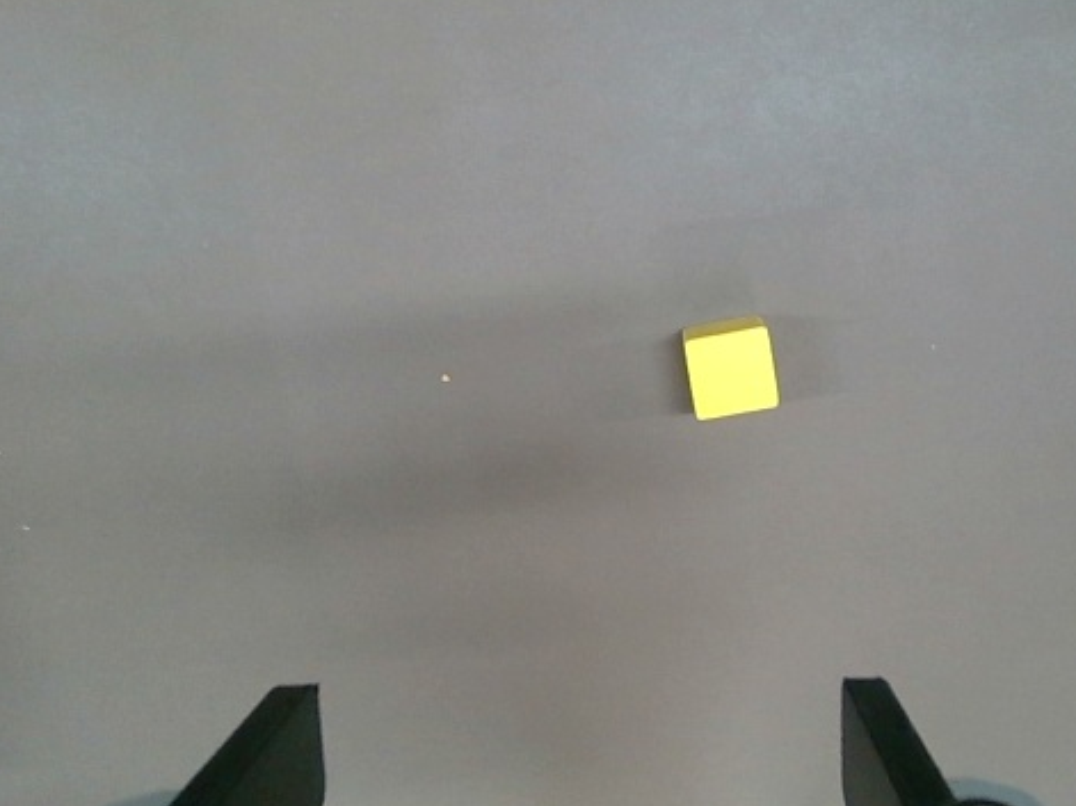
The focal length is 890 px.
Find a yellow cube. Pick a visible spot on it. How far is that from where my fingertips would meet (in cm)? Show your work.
Where the fingertips would meet: at (582, 697), depth ≈ 16.4 cm
Yellow cube: at (729, 355), depth ≈ 53.8 cm
Forward = object depth - fingertip depth = 53.8 - 16.4 = 37.4 cm
Right of the fingertips ≈ 6.5 cm
Down from the fingertips ≈ -7.2 cm
Distance = √(forward² + right² + down²) = √(37.4² + 6.5² + (-7.2)²) = 38.6 cm
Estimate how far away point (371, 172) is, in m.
0.553
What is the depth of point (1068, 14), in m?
0.517
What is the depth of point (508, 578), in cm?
61.2
